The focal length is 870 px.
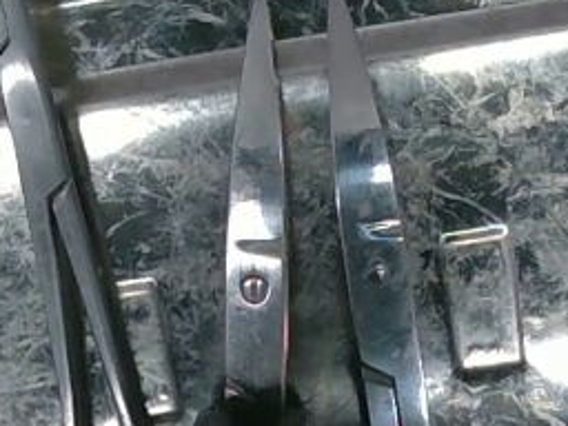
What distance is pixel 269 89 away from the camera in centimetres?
14.2

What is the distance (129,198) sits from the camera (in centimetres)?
14.7

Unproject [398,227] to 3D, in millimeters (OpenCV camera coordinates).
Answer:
(19, 3, 143)

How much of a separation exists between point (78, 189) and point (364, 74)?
0.05m

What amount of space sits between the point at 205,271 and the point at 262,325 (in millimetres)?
14

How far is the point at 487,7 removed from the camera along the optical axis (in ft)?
0.46

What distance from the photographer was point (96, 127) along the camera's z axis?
0.480 ft

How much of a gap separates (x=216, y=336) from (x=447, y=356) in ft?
0.13

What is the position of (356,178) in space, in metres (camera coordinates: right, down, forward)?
(0.012, -0.005, 0.143)

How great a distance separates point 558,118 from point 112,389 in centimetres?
8.8

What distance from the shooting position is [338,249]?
145 millimetres

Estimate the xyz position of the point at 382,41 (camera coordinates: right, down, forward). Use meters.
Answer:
(0.016, -0.027, 0.141)

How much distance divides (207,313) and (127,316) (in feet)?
0.05

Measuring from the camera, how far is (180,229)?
14.8cm

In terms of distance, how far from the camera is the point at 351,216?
0.469ft

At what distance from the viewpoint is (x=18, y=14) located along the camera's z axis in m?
0.14

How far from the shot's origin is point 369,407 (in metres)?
0.15
